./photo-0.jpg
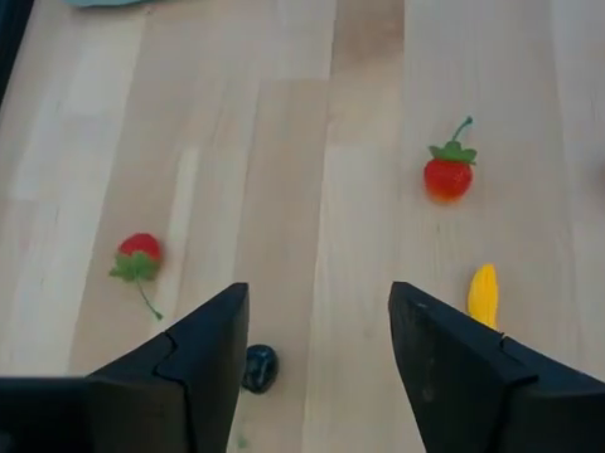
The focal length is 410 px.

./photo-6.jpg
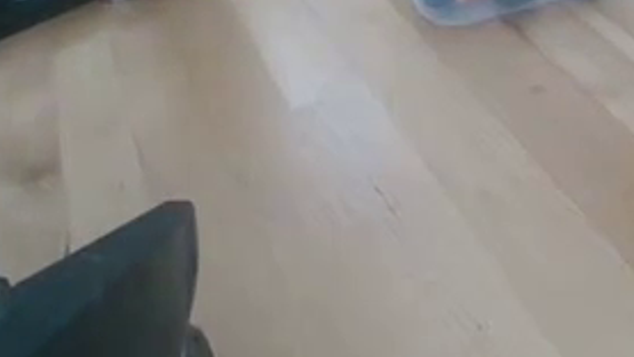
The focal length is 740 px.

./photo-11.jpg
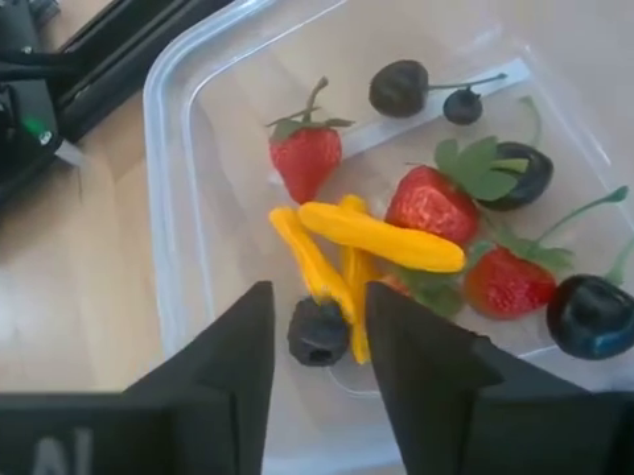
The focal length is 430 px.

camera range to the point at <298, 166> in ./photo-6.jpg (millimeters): 411
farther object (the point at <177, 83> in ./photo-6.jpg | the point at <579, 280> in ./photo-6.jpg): point at <177, 83> in ./photo-6.jpg
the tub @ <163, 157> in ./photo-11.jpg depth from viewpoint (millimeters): 152
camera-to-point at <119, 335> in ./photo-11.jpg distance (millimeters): 215
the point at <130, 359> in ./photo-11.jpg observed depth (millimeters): 207
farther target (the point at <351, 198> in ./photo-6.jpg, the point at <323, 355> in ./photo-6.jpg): point at <351, 198> in ./photo-6.jpg
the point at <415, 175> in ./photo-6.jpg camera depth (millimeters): 380
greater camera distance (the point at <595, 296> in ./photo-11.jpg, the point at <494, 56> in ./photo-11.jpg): point at <494, 56> in ./photo-11.jpg
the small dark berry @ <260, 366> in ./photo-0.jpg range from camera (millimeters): 209
